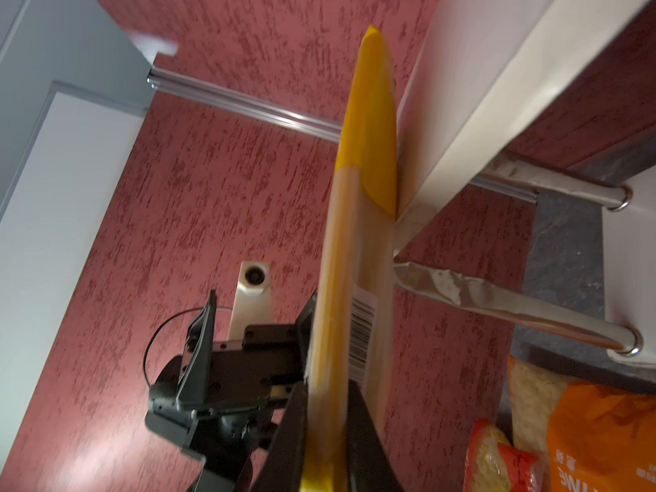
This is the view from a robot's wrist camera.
[request] closer one? the surface at 254,233 / the surface at 269,320
[reply] surface at 269,320
[request] How far into the scene is the surface at 250,104, counting from the camera? Answer in cm. A rough figure will do. Just the number.
[reply] 66
[request] Please tell me the depth of the surface at 37,311 as seen from the camera. Answer in cm. A rough figure will do. Just the number.
[reply] 63
[request] Estimate the camera's range to the surface at 575,450. Answer in cm. A rough figure will do. Just the number.
[reply] 32
[request] How far does the surface at 451,321 lie from the point of view of this shot? Answer in cm. A rough figure will do. Just the number.
[reply] 62
[request] Between the surface at 254,233 and the surface at 37,311, what's the distance? Answer in cm. A rough figure will do. Just the number.
[reply] 54
